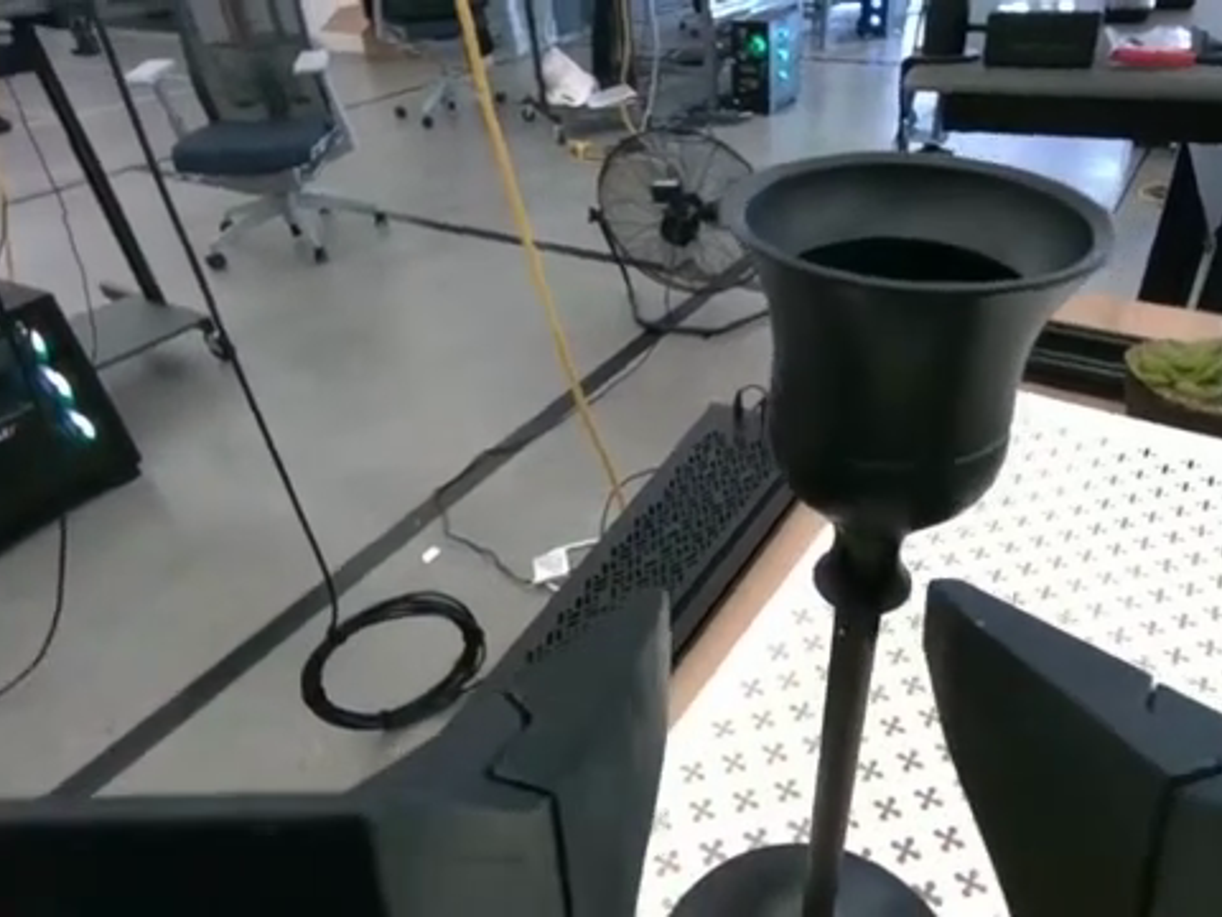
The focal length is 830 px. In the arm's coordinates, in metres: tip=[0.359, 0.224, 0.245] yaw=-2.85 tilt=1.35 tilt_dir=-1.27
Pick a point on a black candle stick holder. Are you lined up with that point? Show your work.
Black candle stick holder: at (925, 253)
Where the gripper would land, going straight down: (790, 611)
Offset right in the image ≈ 0.016 m
Offset up in the image ≈ 0.013 m
Image right, in the arm's axes = (cos(yaw), sin(yaw)) = (cos(-2.85), sin(-2.85)) = (-0.958, -0.287)
Image up, in the arm's axes = (-sin(yaw), cos(yaw)) = (0.287, -0.958)
Move = offset right × image right + offset up × image up = 0.016 × (-0.958, -0.287) + 0.013 × (0.287, -0.958) = (-0.012, -0.017) m
New position = tip + move = (0.359, 0.224) + (-0.012, -0.017) = (0.347, 0.207) m
Length of the move = √((-0.012)² + (-0.017)²) = 0.021 m
Lined up (within 0.02 m)? 0.021 ≥ 0.02, so no
